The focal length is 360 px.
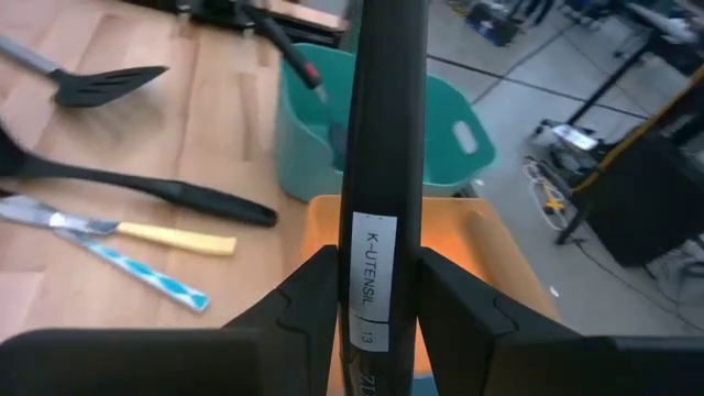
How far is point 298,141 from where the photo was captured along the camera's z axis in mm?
366

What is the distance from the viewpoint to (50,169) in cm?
34.1

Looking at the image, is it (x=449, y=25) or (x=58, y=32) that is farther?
(x=449, y=25)

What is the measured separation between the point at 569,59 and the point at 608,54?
122.2 centimetres

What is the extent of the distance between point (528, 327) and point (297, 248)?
0.354 m

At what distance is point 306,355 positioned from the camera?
60 millimetres

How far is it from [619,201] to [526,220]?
56.3 cm

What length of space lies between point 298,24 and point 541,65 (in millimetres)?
4300

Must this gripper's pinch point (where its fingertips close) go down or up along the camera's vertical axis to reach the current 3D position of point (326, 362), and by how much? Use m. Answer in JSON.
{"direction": "down", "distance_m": 0.018}

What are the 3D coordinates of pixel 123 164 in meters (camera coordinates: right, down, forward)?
(-0.249, -0.041, 0.391)

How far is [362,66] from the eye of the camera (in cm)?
9.2

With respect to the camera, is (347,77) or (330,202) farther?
(347,77)

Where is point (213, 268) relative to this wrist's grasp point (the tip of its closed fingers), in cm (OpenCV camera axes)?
(-14.4, 4.9, 24.3)

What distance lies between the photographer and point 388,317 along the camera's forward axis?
0.096 m

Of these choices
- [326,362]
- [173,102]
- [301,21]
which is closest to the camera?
[326,362]

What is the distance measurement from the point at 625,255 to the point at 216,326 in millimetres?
2489

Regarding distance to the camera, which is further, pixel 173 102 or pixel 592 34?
pixel 592 34

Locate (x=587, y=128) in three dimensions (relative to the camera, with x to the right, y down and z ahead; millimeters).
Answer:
(2089, -637, 3087)

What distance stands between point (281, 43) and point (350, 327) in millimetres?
382

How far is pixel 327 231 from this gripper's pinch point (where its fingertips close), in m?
0.308

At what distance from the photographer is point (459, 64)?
3.275 metres

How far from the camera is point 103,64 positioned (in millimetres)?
477

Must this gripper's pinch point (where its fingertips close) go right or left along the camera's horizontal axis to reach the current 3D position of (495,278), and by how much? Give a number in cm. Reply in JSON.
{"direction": "right", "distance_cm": 17.7}

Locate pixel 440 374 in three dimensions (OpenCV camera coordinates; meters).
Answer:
(0.022, 0.041, 0.084)

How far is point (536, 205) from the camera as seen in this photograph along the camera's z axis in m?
2.207

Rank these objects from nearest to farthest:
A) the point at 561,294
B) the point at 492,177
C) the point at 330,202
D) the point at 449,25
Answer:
1. the point at 330,202
2. the point at 561,294
3. the point at 492,177
4. the point at 449,25

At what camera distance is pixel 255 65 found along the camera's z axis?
1.966ft
